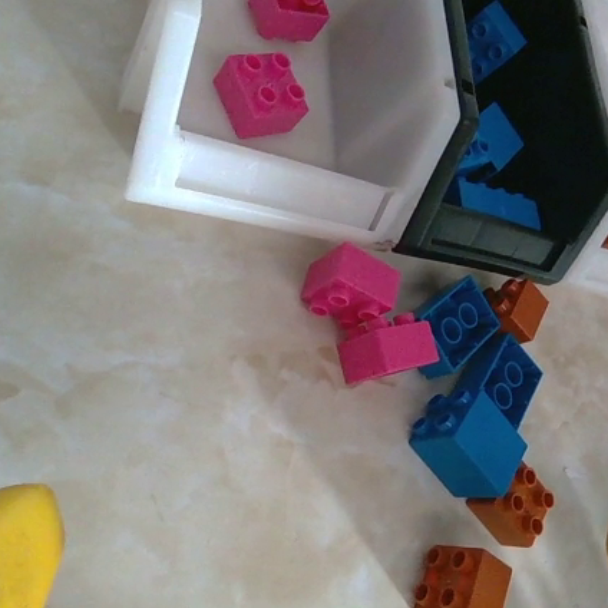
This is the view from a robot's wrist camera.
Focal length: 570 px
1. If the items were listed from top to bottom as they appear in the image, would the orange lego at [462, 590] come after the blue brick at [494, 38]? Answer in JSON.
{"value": "yes"}
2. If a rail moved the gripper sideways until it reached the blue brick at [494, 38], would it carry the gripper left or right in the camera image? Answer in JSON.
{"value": "right"}
